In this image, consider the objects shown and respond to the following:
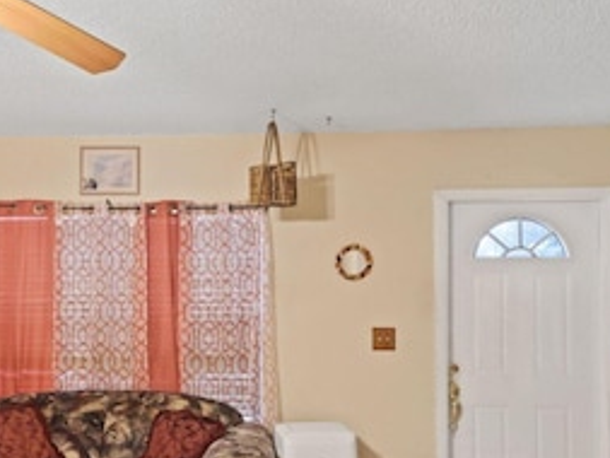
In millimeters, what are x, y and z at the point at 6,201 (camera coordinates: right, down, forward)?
(-1929, -182, 4103)

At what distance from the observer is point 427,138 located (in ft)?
14.6

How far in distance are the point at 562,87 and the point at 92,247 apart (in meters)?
2.72

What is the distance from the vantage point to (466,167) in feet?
14.6

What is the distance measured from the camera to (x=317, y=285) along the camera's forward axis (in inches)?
169

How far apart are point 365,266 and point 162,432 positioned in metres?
1.62

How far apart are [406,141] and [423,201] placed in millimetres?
391

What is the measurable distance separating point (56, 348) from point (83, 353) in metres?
0.17

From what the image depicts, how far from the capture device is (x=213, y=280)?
13.7 ft

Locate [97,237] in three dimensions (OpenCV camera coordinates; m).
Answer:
(-1.32, 0.06, 4.12)

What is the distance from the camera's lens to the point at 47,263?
4.07 meters

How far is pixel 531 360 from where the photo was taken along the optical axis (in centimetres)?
437

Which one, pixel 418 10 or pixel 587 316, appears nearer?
pixel 418 10

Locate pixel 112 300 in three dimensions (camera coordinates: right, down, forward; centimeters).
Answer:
(-123, 45, 409)

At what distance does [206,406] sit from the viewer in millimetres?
3886

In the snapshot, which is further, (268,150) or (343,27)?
(268,150)

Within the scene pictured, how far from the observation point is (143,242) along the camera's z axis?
4138 mm

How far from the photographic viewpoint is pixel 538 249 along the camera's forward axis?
446 centimetres

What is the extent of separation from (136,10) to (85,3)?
189 millimetres

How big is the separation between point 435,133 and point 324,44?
1.67 metres

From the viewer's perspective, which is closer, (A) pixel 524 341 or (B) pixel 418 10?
(B) pixel 418 10
